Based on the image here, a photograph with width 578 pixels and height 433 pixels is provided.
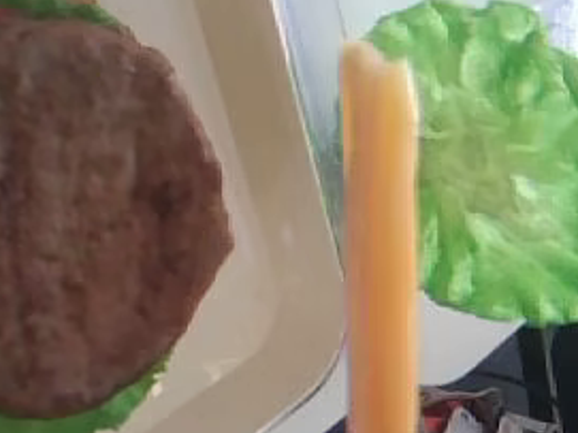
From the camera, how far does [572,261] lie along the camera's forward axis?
339 mm

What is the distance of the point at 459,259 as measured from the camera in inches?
14.55

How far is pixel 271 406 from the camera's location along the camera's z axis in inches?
12.70

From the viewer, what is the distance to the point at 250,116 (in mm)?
317

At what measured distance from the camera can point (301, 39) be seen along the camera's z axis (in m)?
0.307

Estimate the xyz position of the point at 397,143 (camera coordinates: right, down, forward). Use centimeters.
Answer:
(1.0, -0.7, 9.8)

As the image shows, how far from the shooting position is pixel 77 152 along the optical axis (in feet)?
0.785

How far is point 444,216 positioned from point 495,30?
7.3 centimetres

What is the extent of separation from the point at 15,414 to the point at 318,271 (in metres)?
0.119

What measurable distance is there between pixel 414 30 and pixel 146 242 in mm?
128

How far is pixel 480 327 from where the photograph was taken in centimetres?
43.6

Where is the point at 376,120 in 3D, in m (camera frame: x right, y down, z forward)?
(0.008, -0.009, 0.098)

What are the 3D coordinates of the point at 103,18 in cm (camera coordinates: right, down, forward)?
(-4.4, -4.7, 25.7)

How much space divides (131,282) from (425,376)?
0.611ft

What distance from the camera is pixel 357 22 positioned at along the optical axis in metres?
0.362

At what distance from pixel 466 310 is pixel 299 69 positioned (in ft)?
0.397

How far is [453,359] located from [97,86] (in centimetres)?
23.3

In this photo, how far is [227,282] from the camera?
0.330 meters
